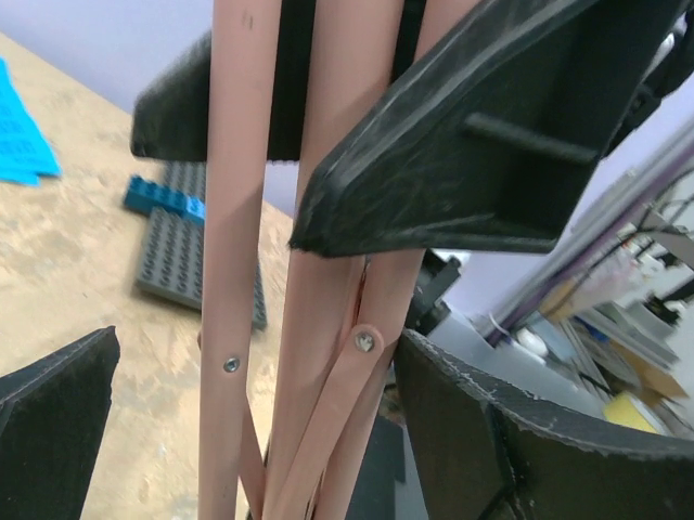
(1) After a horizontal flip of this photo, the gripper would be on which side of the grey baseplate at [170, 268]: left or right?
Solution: left
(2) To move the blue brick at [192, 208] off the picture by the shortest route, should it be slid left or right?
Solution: left
